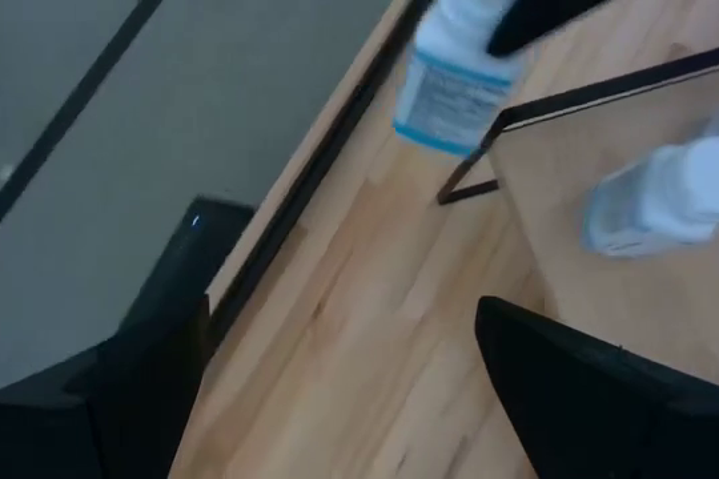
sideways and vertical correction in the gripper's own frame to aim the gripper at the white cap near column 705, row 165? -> right 17.3 cm; up 2.2 cm
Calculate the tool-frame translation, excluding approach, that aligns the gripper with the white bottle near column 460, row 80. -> right 5.3 cm; up 5.8 cm
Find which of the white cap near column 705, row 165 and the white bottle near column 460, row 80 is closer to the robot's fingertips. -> white bottle
